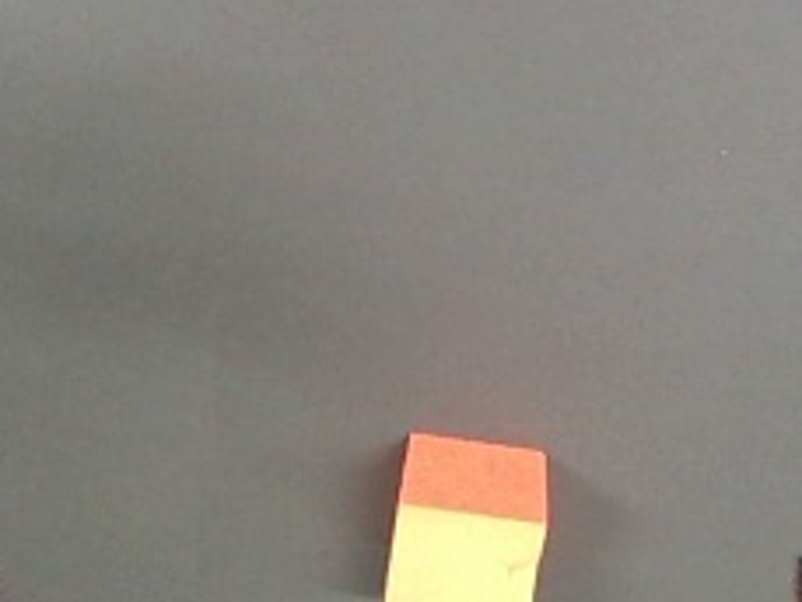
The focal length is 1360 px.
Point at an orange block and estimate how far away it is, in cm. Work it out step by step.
Pixel: (471, 498)
Opposite edges: (393, 534), (542, 555)
Apparent span = √((542 - 393)² + (555 - 534)²) = 150 px
Real span ≈ 6.1 cm
Distance = focal length · real span / apparent span = 1360 · 6.1 / 150 = 55.3 cm
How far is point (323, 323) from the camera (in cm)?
58.5
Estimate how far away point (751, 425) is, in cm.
58.9
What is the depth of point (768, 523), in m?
0.60
